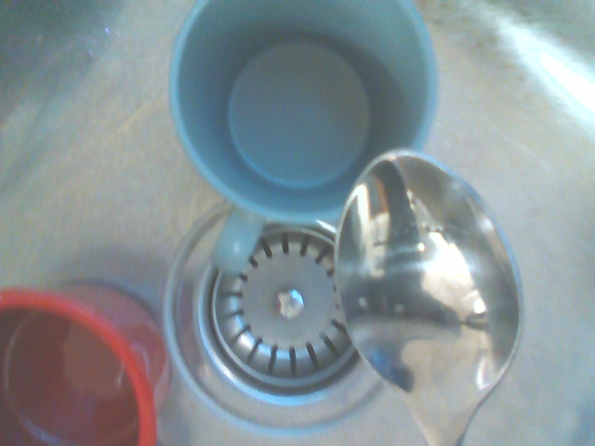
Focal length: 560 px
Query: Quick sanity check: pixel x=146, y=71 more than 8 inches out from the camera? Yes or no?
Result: Yes
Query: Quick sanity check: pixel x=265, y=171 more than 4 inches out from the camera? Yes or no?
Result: Yes
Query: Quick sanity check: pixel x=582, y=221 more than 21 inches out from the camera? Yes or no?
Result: No
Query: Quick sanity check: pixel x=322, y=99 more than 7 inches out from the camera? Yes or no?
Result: Yes
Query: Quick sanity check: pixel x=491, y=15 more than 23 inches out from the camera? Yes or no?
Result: No
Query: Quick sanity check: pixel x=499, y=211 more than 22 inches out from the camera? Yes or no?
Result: No
